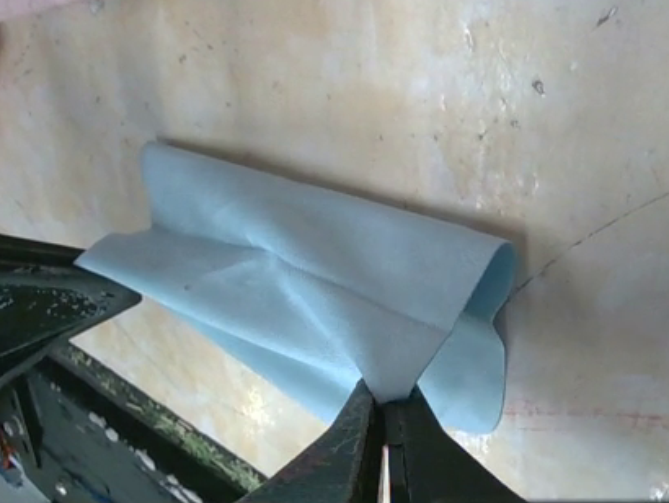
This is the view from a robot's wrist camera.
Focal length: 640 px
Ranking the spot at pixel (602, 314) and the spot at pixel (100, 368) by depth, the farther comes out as the spot at pixel (100, 368).
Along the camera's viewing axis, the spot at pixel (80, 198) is 0.28 meters out.
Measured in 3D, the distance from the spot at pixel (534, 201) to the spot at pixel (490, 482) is 0.07 meters.
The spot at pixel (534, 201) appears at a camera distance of 0.13 meters.
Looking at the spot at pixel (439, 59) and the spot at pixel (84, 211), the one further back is the spot at pixel (84, 211).
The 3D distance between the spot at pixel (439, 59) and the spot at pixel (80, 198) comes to 0.19 meters.
